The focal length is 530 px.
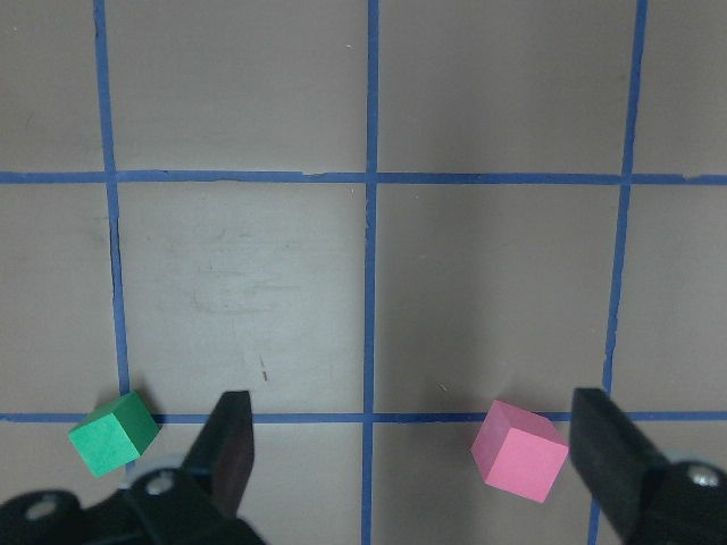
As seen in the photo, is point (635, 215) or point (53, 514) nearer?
point (53, 514)

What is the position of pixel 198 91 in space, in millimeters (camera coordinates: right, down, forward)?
(-156, -160, 474)

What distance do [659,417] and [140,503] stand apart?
1.852 feet

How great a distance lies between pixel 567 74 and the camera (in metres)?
0.479

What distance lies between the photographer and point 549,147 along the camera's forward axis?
1.608 ft

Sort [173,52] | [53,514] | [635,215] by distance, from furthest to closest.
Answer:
[635,215]
[173,52]
[53,514]

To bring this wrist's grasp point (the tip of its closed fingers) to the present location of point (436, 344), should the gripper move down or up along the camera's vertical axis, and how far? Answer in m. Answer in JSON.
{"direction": "down", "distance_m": 0.033}

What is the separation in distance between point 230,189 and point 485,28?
0.889 feet

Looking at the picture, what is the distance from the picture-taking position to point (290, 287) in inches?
19.92

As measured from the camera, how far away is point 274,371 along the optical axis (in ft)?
1.705

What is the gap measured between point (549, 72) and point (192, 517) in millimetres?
487

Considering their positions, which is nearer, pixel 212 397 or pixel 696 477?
pixel 696 477

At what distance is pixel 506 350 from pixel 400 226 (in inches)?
6.33

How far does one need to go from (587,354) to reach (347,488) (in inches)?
10.91

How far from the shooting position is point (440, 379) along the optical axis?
0.525 m

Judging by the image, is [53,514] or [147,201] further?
[147,201]

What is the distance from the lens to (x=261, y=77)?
473 millimetres

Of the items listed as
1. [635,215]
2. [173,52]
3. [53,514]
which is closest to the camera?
[53,514]

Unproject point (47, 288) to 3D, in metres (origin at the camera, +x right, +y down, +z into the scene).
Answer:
(-0.307, 0.017, 0.500)

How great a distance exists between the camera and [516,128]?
486 mm

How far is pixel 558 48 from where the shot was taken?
0.475 metres

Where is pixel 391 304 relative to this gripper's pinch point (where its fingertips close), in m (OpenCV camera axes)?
(0.007, -0.006, 0.352)

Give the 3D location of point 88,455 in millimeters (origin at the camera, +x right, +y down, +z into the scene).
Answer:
(-256, 167, 476)

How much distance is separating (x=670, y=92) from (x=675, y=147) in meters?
0.050

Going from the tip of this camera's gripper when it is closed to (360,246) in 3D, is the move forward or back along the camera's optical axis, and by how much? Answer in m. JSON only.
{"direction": "forward", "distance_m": 0.342}

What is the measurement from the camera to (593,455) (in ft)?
0.423

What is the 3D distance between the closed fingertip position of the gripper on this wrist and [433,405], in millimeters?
386
